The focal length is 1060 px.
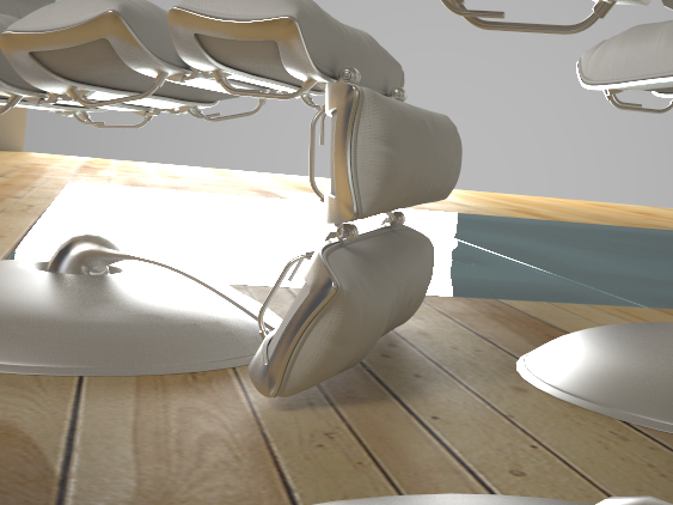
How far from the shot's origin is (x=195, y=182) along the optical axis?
4.83 m

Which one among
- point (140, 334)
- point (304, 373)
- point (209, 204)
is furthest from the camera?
point (209, 204)

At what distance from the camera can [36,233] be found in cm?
223

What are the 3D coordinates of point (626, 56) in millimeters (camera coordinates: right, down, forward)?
(354, -237, 1254)

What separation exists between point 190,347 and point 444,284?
3.03 ft

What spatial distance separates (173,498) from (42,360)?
0.37 m

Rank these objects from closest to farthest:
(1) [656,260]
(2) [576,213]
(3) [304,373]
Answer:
(3) [304,373], (1) [656,260], (2) [576,213]

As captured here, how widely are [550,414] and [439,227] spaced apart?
2.37 meters

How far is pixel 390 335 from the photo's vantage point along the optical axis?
141 cm

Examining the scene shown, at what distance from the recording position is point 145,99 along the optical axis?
1271 millimetres

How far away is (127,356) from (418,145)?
14.1 inches

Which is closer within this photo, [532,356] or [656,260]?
[532,356]

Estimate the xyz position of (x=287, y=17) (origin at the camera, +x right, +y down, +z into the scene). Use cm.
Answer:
(-4, -21, 94)

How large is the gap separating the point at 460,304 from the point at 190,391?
79cm

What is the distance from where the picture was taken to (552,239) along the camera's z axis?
11.0 feet

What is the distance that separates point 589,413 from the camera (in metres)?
1.07

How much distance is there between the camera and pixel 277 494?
763 mm

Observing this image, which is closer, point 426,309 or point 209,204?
point 426,309

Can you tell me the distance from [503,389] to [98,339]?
423 millimetres

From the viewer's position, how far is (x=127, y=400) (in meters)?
0.99

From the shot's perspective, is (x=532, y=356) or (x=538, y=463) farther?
(x=532, y=356)

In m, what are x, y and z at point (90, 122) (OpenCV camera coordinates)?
(-0.33, -0.18, 1.46)

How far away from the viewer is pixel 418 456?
878mm
